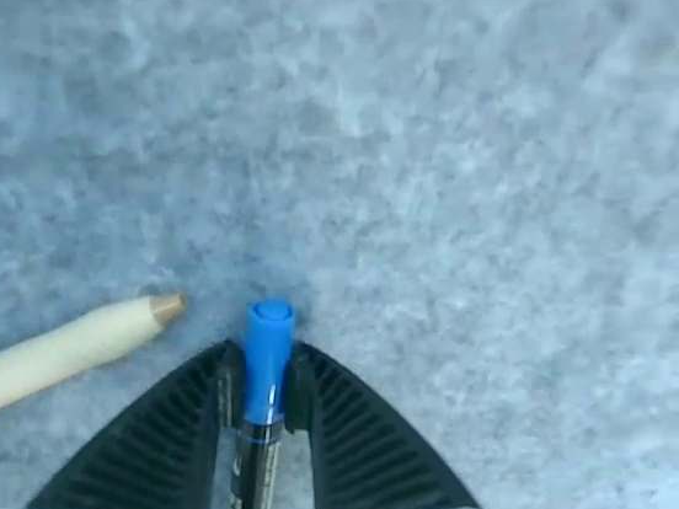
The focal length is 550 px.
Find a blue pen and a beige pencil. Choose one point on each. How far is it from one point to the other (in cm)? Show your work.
Blue pen: at (270, 339), depth ≈ 10.9 cm
Beige pencil: at (41, 364), depth ≈ 11.3 cm
Offset in the image plane ≈ 4.7 cm
Depth offset = 11.3 − 10.9 = 0.4 cm
Straight-line distance = √(offset in the image plane² + depth offset²) = √(4.7² + 0.4²) = 4.7 cm
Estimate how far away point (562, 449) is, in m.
0.136
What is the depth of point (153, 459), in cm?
8.8
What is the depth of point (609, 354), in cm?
12.2
